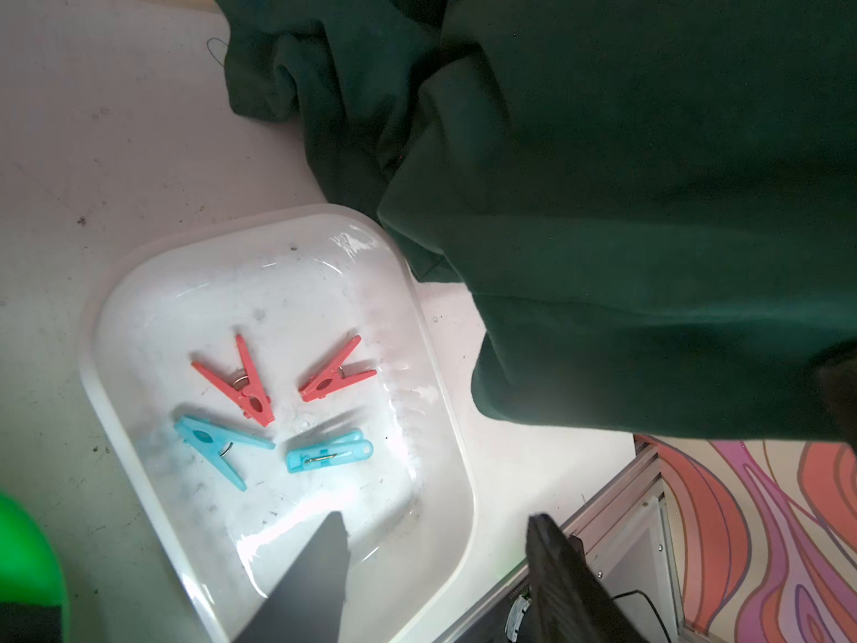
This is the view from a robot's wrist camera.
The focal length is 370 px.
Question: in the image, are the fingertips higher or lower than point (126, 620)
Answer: higher

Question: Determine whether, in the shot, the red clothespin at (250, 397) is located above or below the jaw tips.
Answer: above

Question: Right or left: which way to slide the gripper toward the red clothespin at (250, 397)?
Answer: left

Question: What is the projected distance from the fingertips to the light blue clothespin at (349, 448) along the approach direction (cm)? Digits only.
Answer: 12.9

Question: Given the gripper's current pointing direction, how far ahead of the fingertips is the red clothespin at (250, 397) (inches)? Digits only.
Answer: 5.2

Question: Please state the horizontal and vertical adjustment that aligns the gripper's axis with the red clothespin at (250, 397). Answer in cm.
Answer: 11.9 to the left / 5.9 down

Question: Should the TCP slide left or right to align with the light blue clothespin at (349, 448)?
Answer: left

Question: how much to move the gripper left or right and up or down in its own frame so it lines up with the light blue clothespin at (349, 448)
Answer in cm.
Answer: 5.8 to the left / 9.8 down

